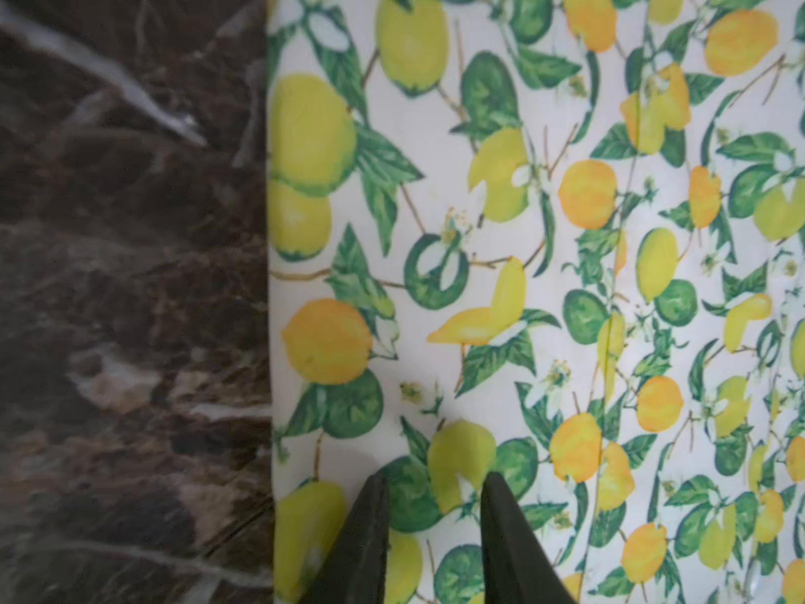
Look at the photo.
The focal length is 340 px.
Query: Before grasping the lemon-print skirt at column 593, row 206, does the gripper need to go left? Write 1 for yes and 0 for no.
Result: 0
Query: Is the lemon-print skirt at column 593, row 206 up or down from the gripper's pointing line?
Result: up
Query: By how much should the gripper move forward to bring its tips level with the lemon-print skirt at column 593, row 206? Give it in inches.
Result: 1.9
